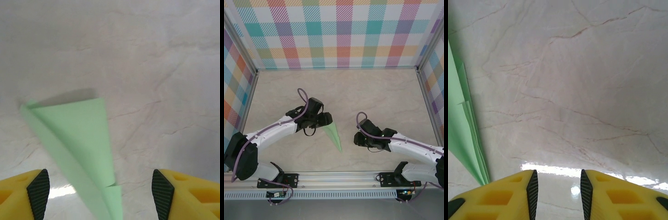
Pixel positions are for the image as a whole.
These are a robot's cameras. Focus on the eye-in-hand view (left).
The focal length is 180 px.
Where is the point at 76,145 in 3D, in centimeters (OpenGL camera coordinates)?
(-3.7, -3.8, -19.3)

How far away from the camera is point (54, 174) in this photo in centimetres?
18.3

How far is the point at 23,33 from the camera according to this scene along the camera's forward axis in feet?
0.533

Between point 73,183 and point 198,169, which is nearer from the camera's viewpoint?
point 73,183

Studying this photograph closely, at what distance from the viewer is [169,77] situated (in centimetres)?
25.7

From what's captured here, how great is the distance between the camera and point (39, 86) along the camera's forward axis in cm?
17.2

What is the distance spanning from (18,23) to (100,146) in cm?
15.1

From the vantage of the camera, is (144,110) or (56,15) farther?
(144,110)

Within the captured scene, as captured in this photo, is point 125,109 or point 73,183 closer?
point 73,183

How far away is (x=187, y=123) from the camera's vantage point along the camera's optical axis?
280mm

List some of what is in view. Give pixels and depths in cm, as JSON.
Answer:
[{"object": "plane", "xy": [78, 137], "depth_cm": 19.4}]

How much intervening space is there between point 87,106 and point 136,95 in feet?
0.227

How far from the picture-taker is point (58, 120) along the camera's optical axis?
18.3 centimetres

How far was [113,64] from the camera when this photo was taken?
8.34 inches

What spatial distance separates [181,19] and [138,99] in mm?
138

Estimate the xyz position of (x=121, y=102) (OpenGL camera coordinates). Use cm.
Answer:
(1.4, 0.9, -22.0)

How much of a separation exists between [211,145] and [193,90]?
0.104 m

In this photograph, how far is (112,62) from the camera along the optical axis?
21.1 centimetres
